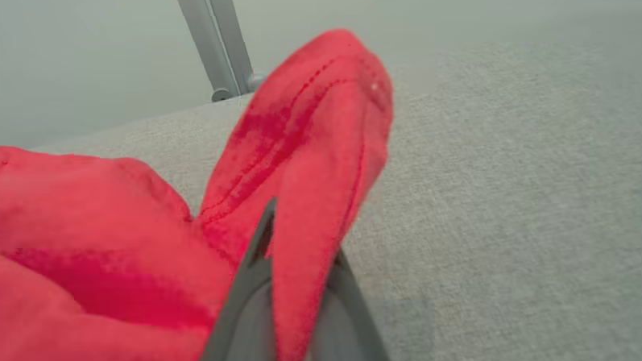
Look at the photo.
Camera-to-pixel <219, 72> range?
around 62.1 cm
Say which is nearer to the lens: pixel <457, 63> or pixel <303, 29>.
pixel <457, 63>
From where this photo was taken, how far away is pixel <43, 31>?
around 52.9 cm
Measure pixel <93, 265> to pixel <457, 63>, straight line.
around 27.9 cm
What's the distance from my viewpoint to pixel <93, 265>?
around 12.1 cm
